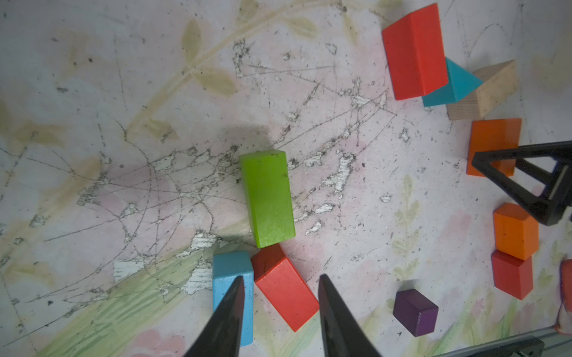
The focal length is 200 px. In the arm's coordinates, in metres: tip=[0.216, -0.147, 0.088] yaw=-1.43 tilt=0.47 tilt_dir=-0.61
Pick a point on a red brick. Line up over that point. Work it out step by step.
Red brick: pixel (288, 293)
Going straight down, the gripper lands at: (259, 242)
Error right in the image ≈ 0.022 m
Error up in the image ≈ -0.044 m
Image right, in the arm's axes = (cos(yaw), sin(yaw)) = (cos(-1.43), sin(-1.43)) = (0.140, -0.990)
Image up, in the arm's axes = (-sin(yaw), cos(yaw)) = (0.990, 0.140)
Move = error right × image right + error up × image up = 0.022 × (0.140, -0.990) + (-0.044) × (0.990, 0.140) = (-0.040, -0.028) m
Goal = tip + move = (0.216, -0.147) + (-0.040, -0.028) = (0.176, -0.175) m
Length of the move = √((-0.040)² + (-0.028)²) = 0.049 m
Lined up to begin with (within 0.02 m)? 0.049 ≥ 0.02, so no
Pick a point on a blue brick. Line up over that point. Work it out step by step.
Blue brick: pixel (230, 268)
Going straight down, the gripper lands at: (259, 242)
Error right in the image ≈ -0.020 m
Error up in the image ≈ -0.020 m
Image right, in the arm's axes = (cos(yaw), sin(yaw)) = (cos(-1.43), sin(-1.43)) = (0.140, -0.990)
Image up, in the arm's axes = (-sin(yaw), cos(yaw)) = (0.990, 0.140)
Move = error right × image right + error up × image up = -0.020 × (0.140, -0.990) + (-0.020) × (0.990, 0.140) = (-0.023, 0.017) m
Goal = tip + move = (0.216, -0.147) + (-0.023, 0.017) = (0.193, -0.130) m
Length of the move = √((-0.023)² + 0.017²) = 0.029 m
Lined up to begin with (within 0.02 m)? 0.029 ≥ 0.02, so no
